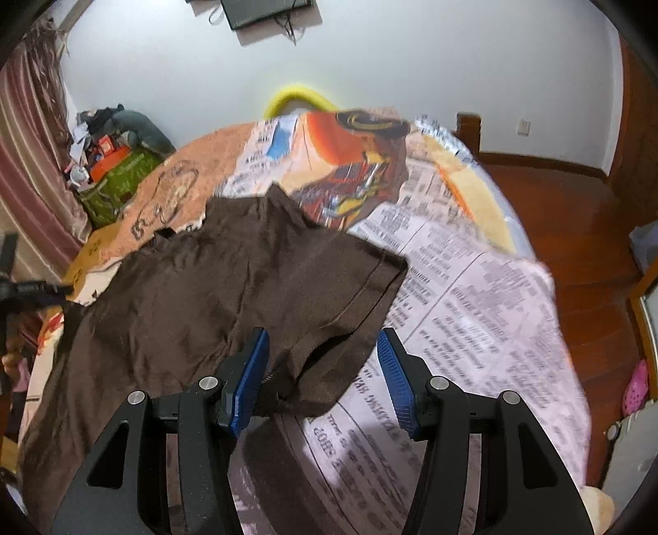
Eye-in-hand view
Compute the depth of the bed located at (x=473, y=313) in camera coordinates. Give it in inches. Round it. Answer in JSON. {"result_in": 4}
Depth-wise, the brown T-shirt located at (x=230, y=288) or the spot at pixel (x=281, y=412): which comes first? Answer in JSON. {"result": "spot at pixel (x=281, y=412)"}
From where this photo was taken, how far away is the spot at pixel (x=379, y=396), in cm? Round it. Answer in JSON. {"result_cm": 11}
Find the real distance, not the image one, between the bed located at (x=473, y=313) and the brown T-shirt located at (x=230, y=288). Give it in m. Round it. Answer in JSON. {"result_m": 0.16}
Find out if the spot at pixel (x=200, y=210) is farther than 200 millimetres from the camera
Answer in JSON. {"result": true}
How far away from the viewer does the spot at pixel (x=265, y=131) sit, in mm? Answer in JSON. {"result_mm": 508}
